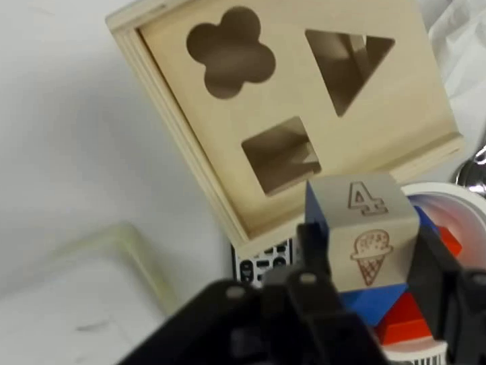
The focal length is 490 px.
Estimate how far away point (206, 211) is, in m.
0.415
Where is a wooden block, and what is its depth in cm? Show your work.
Pixel: (370, 258)
Edge pixels: (356, 175), (372, 287)
Apparent span = √((372 - 356)² + (287 - 175)²) = 113 px
Actual span ≈ 3.9 cm
Depth = focal length × actual span / apparent span = 490 × 3.9 / 113 = 16.9 cm
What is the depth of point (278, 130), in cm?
27.2
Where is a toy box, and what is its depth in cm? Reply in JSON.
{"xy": [289, 97], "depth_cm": 26.5}
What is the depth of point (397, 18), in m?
0.258
